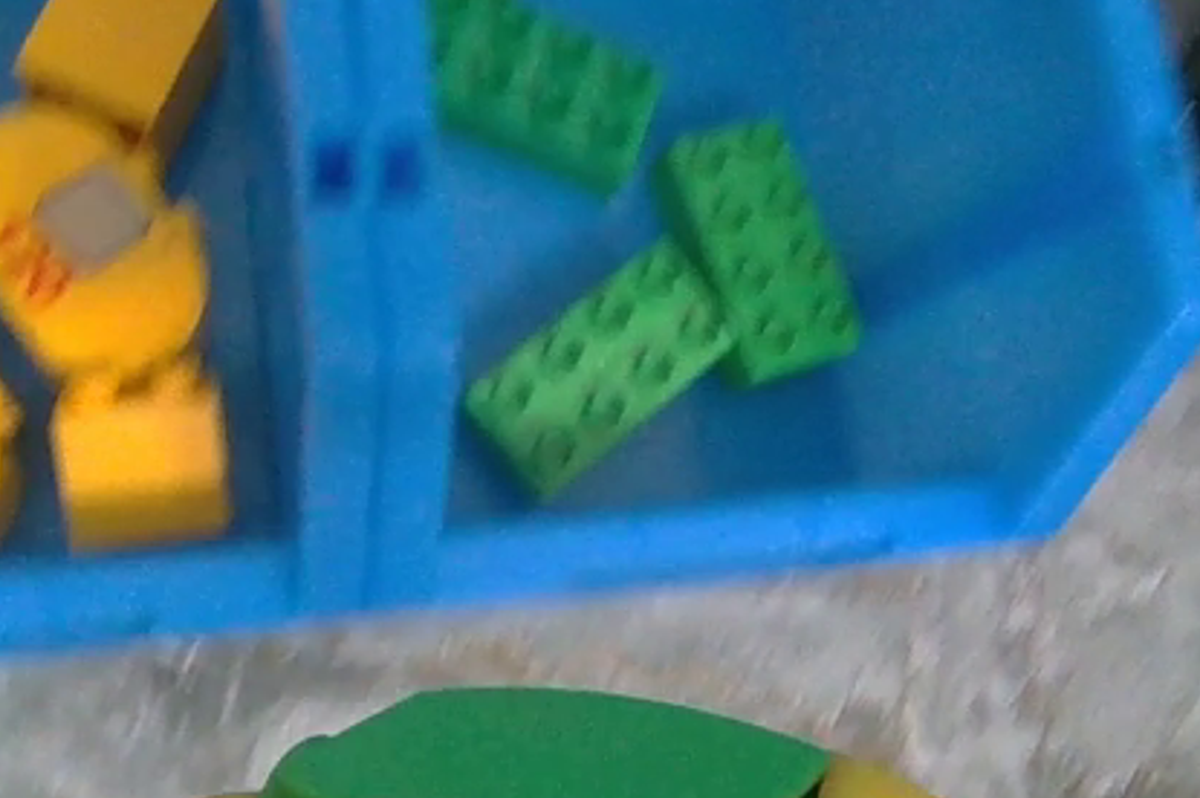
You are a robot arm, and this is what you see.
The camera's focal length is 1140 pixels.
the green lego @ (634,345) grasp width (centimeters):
3
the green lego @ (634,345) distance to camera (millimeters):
272
